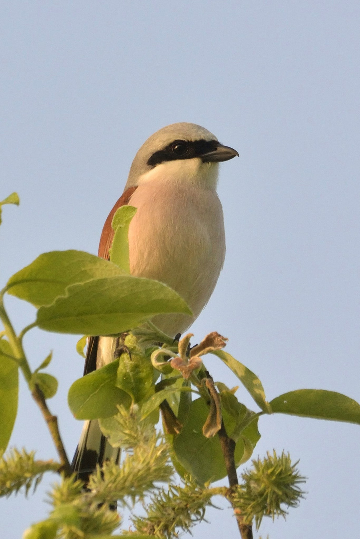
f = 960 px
**Guess how far the spot at [182, 440] is from the lens. In metres, please. Use a full sentence.**
From the viewpoint of this photo, the spot at [182, 440] is 0.274 m away.

**Using depth, how far is the spot at [149, 243] from the bird at [166, 243] (metres)? Use a full sentence.**
The distance from the spot at [149, 243] to the bird at [166, 243] is 0.007 m.

**What's the z-distance of the bird at [166, 243] from the camera (metres)? Use a full sentence.**
The distance between the camera and the bird at [166, 243] comes out to 0.398 m.

**how far apart the spot at [180, 255] and the spot at [113, 322]
In metres, please. Use a full sentence.**
In the real scene, the spot at [180, 255] and the spot at [113, 322] are separated by 0.167 m, point to point.

**what depth is the spot at [180, 255] at
In metres, please. Use a full sentence.**
From the viewpoint of this photo, the spot at [180, 255] is 0.399 m away.

